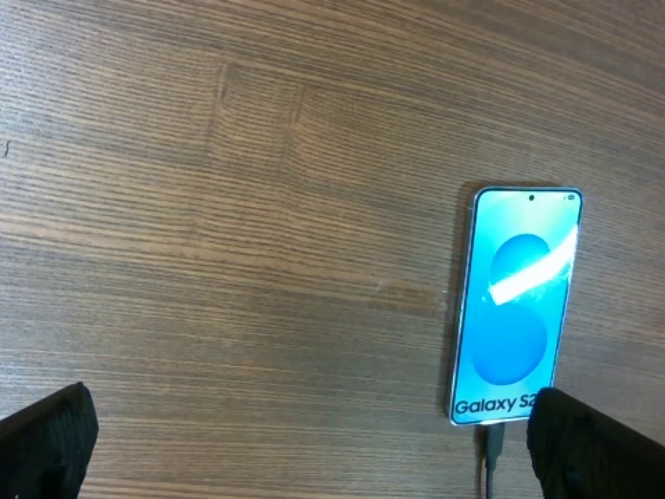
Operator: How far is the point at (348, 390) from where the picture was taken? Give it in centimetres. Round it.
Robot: 26 centimetres
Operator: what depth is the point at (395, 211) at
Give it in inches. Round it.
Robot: 10 inches
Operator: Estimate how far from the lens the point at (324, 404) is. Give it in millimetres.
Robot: 258 millimetres
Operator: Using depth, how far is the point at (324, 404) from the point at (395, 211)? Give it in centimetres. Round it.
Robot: 12 centimetres
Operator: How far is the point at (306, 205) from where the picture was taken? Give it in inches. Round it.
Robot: 9 inches
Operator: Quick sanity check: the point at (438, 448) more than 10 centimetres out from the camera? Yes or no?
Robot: Yes
